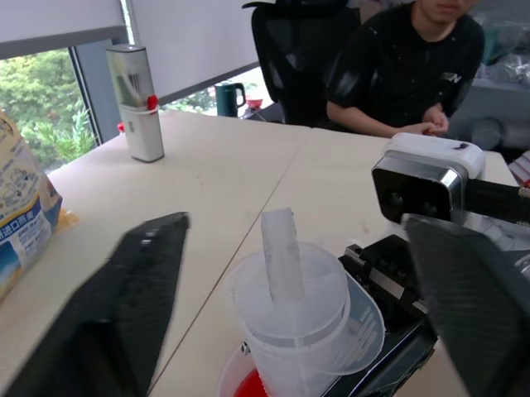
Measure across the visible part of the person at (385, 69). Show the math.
Physical size ≈ 43.4 cm
Opposite edges: (330, 69), (477, 69)
Size in the image = 477 − 330 = 147 px
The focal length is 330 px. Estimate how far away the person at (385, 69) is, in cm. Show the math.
Depth = focal length × physical size / size in the image = 330 × 43.4 / 147 = 97.4 cm
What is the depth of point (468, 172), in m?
0.14
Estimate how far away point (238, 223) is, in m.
0.44
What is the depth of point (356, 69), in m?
0.96
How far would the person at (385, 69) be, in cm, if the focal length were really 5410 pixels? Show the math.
Depth = focal length × physical size / size in the image = 5410 × 43.4 / 147 = 1597.2 cm
